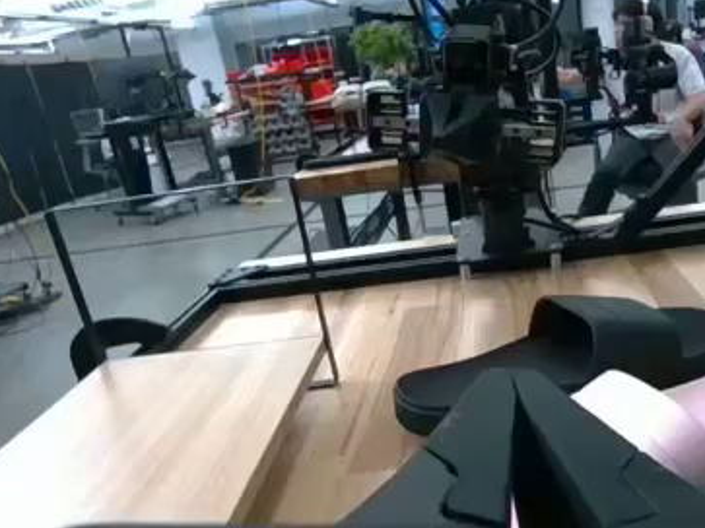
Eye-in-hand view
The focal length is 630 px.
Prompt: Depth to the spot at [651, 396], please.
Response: 12.2 inches

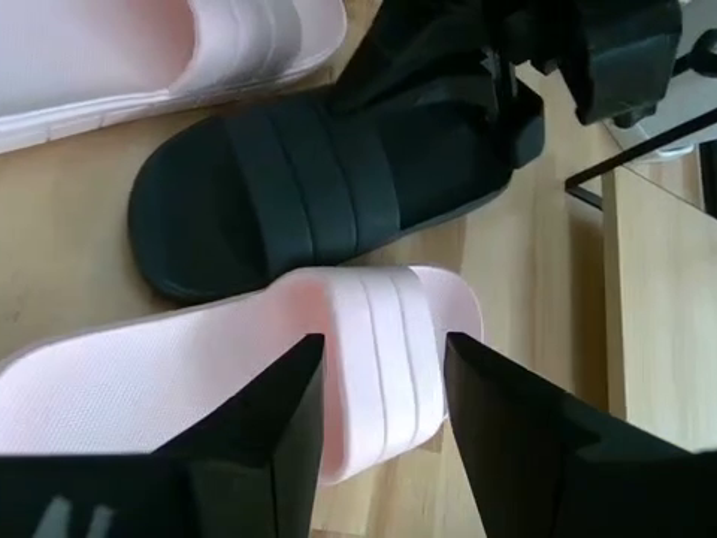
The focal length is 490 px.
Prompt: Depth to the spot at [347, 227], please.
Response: 9.4 inches

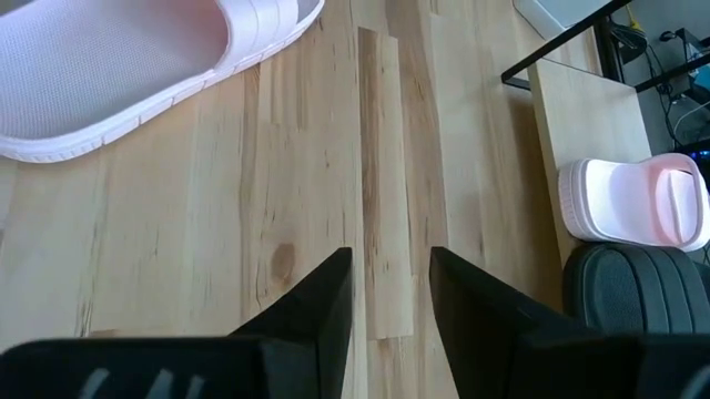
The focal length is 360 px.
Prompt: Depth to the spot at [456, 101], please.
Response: 14.8 inches

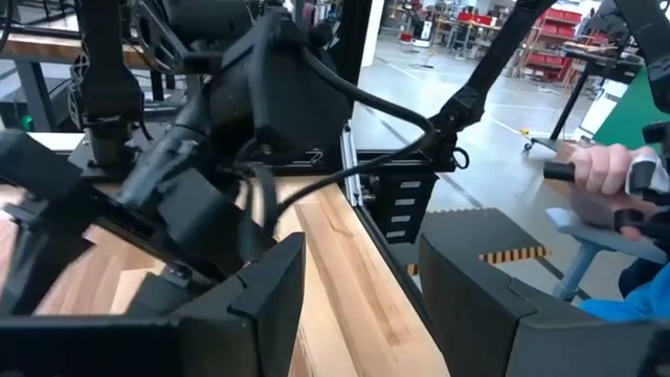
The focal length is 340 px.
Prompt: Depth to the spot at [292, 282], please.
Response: 3.3 inches

